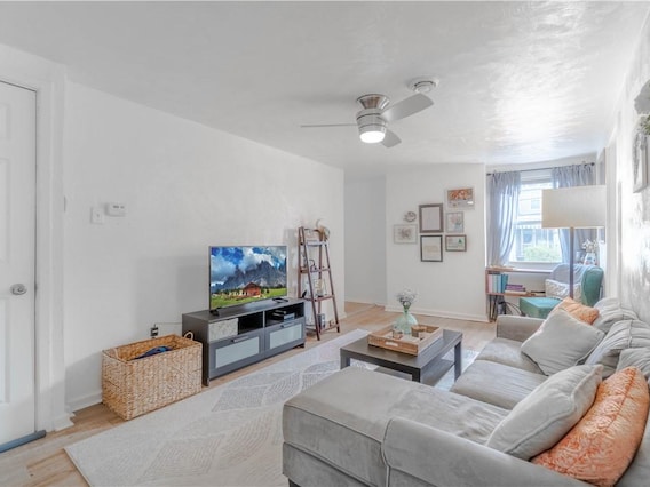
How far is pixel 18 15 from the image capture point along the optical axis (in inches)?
70.4

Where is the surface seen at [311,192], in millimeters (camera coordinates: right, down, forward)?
(-187, -731, 4835)

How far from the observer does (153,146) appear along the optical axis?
9.94 feet

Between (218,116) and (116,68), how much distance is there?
942 millimetres

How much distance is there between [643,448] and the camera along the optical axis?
0.88m

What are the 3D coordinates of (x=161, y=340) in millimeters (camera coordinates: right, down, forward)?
(-1398, 829, 2912)

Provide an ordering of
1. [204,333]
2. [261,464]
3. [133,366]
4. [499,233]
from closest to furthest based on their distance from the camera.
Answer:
[261,464], [133,366], [204,333], [499,233]

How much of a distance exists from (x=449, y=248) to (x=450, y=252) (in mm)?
59

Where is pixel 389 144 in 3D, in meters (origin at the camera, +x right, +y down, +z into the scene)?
(0.58, -0.89, 3.02)

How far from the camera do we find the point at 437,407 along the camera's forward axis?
145cm

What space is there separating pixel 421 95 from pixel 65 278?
9.21ft

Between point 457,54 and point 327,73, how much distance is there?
84 cm

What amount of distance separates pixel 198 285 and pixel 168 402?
1142 millimetres

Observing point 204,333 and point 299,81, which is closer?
point 299,81

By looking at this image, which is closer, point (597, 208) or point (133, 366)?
point (133, 366)

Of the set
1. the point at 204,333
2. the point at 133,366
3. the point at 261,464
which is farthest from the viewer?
the point at 204,333

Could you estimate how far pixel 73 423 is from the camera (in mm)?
2305

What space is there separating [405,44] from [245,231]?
2.57 meters

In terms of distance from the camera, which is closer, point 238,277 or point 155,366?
point 155,366

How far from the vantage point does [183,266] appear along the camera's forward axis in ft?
10.7

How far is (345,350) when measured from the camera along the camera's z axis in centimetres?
258

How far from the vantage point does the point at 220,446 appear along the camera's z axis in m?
2.04

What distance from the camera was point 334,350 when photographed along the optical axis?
378 centimetres
